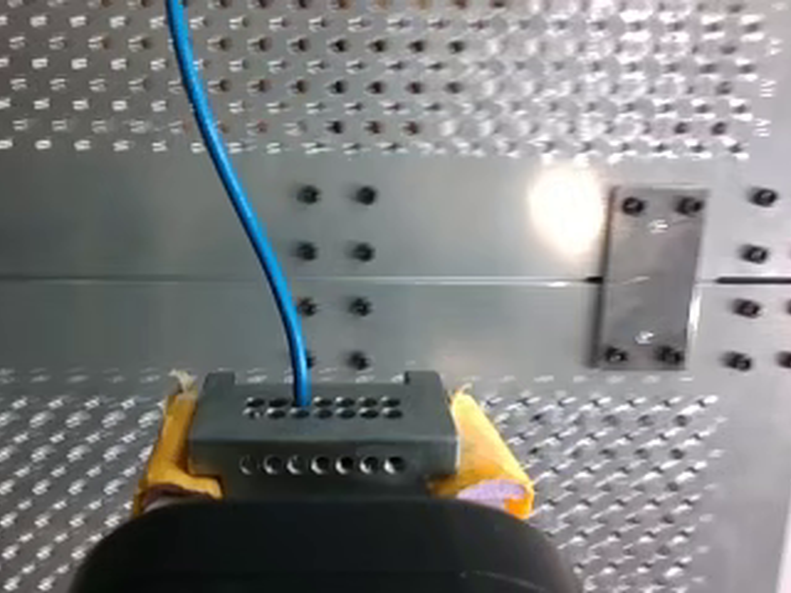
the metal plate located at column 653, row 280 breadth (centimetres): 5
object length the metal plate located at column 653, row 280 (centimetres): 10
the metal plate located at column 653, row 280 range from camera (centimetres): 40
